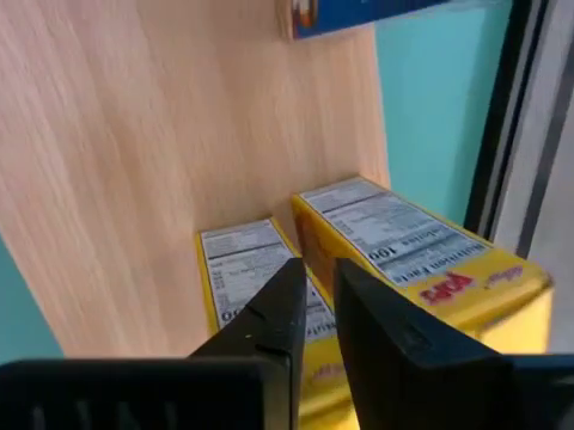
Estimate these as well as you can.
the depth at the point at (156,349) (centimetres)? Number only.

21.8

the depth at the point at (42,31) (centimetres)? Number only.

15.7

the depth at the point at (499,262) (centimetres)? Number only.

12.3

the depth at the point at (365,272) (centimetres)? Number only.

9.5

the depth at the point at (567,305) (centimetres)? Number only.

180.8

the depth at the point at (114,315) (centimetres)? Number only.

20.5

